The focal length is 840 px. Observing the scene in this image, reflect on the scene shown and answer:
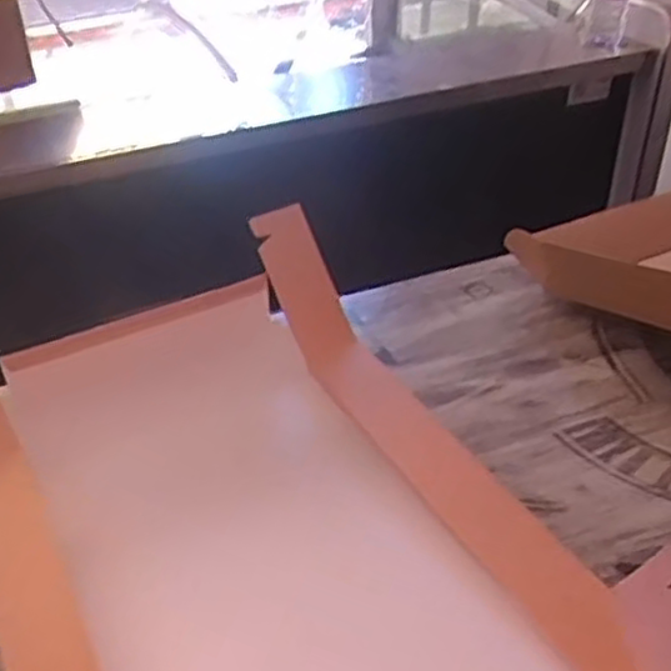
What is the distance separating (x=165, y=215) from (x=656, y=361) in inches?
28.28

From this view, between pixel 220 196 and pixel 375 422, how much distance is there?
0.59 meters

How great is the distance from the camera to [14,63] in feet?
3.93

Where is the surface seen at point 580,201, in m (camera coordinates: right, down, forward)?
(0.444, -0.241, 1.562)

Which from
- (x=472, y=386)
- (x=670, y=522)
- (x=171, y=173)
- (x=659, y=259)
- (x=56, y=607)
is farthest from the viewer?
(x=171, y=173)

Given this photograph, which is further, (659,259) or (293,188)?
(293,188)

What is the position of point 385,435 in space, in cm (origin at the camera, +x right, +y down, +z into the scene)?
(4.3, 8.7, 72.8)

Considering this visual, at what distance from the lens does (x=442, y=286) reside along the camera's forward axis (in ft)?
3.06

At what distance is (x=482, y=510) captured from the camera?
65.9 centimetres

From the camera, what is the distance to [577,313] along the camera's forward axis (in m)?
0.89

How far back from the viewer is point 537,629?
0.58 meters

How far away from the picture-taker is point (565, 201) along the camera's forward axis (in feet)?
5.06

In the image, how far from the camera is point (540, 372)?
0.81 metres

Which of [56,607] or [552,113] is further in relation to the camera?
[552,113]

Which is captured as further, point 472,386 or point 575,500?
point 472,386

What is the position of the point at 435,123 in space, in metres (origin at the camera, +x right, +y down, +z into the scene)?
(0.146, -0.312, 1.264)

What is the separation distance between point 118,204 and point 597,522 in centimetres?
84.4

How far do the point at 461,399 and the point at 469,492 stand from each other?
0.14 meters

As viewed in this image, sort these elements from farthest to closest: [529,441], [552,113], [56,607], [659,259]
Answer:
[552,113] > [659,259] > [529,441] > [56,607]

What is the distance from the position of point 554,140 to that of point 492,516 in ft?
3.07

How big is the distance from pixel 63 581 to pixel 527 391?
44.7cm

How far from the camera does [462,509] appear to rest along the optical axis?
66.3cm

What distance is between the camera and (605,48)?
54.87 inches
